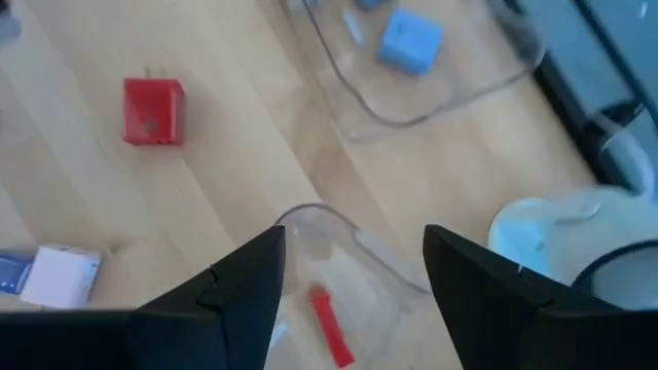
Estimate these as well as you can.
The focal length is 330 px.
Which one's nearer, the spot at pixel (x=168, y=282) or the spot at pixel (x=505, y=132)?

the spot at pixel (x=168, y=282)

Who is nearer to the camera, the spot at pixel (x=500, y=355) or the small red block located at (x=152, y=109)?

the spot at pixel (x=500, y=355)

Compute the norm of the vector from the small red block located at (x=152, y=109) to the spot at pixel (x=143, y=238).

about 117 mm

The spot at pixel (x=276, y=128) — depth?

about 334 mm

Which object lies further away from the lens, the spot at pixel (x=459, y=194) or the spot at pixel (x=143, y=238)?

the spot at pixel (x=459, y=194)

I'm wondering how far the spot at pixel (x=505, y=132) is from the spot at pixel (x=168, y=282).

about 383 mm

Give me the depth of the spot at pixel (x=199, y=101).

about 324 mm

